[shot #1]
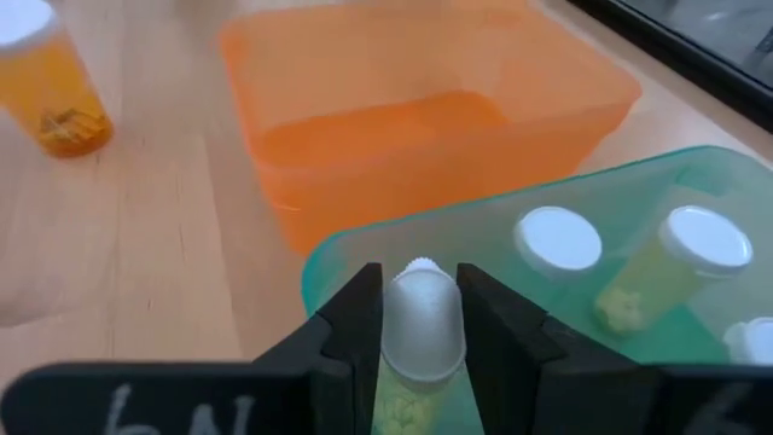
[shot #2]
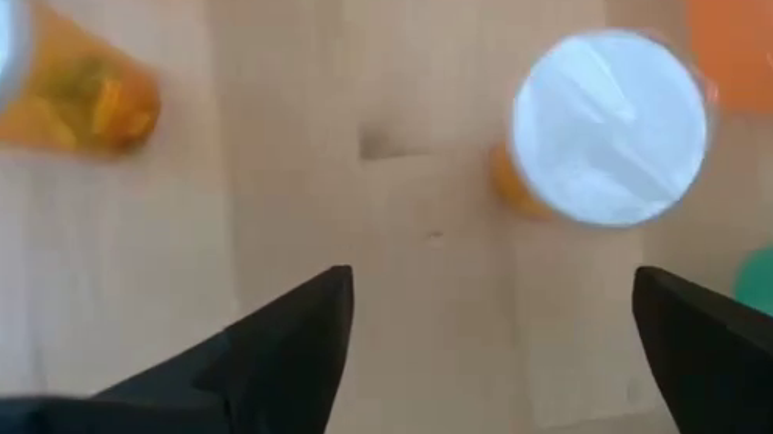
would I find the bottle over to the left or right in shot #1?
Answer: Right.
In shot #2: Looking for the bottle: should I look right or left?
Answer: Left.
